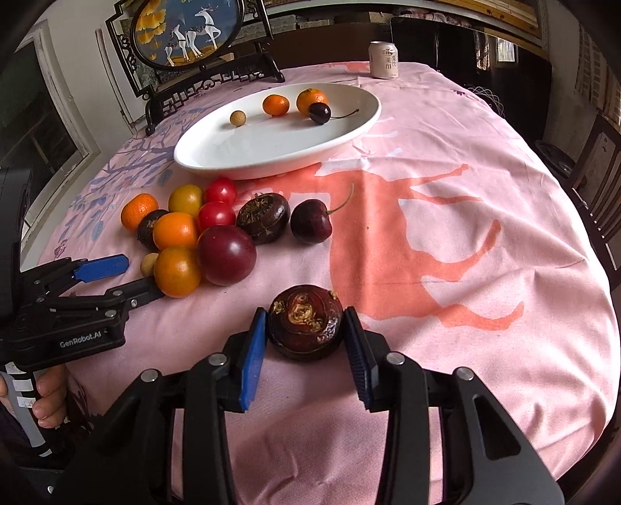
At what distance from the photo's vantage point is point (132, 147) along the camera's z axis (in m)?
0.456

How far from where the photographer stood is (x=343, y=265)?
0.484 feet

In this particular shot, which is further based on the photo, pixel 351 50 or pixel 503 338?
pixel 351 50

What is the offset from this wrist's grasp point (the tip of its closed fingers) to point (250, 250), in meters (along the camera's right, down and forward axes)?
(-0.037, -0.038, 0.018)

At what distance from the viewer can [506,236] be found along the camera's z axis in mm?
126

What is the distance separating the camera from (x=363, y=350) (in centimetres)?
8.1

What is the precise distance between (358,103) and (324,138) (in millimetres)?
84

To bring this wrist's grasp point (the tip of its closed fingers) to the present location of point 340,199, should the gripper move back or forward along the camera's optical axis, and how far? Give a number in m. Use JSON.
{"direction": "forward", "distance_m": 0.053}

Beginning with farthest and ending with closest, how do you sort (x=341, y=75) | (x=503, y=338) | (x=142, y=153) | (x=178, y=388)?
1. (x=341, y=75)
2. (x=142, y=153)
3. (x=503, y=338)
4. (x=178, y=388)

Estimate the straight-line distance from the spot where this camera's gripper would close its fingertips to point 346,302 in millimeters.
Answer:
23

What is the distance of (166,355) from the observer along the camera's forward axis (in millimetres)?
126

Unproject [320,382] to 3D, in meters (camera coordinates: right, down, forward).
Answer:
(0.006, 0.062, 0.102)

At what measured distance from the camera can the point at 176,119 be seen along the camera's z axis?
1.526ft

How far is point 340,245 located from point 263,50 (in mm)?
623

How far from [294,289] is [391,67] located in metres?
0.519

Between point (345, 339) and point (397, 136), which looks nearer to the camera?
point (345, 339)

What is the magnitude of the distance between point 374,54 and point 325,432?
1.925ft

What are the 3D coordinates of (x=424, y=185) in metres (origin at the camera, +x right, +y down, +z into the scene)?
(0.097, -0.057, 0.176)

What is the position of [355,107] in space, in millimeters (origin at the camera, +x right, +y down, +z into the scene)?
(61, -187, 259)

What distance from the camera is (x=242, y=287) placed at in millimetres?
151

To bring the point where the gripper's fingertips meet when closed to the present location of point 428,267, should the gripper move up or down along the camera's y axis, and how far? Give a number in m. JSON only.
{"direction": "up", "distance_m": 0.028}

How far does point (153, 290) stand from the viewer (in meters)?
0.144

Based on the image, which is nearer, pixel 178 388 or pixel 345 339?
pixel 178 388

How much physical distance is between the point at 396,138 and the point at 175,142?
36.4cm

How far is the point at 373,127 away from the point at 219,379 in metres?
0.280

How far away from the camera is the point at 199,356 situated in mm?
124

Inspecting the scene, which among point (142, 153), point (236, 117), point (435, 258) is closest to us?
point (435, 258)
